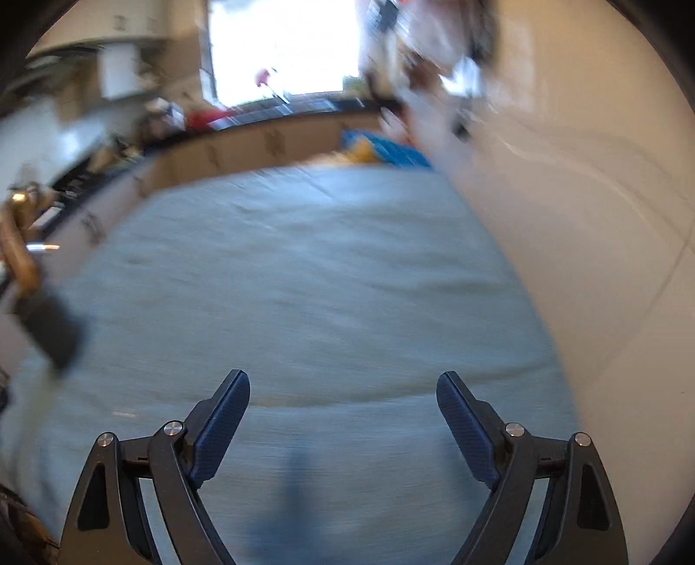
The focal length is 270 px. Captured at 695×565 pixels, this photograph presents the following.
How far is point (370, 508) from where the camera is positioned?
0.120m

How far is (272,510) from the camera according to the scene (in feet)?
0.390

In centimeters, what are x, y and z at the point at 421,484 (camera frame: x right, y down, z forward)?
(4.8, 11.1, 12.8)

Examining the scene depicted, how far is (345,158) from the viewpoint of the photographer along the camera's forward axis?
0.808m

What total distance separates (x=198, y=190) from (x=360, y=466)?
0.612 metres

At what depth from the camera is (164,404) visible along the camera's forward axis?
168mm

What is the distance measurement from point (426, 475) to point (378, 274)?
0.193m

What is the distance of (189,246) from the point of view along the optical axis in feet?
1.091

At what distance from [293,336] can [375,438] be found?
10.6 cm

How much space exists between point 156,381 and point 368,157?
85.5cm

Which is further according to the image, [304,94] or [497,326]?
[304,94]

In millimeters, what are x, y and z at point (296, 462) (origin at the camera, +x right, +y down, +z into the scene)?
(-28, 101, 143)

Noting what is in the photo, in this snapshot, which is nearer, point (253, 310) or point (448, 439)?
point (448, 439)

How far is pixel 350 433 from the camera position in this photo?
0.516 feet

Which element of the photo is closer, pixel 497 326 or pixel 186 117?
pixel 497 326

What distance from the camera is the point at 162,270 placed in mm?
296

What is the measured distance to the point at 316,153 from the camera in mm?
1305

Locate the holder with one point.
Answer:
(52, 335)
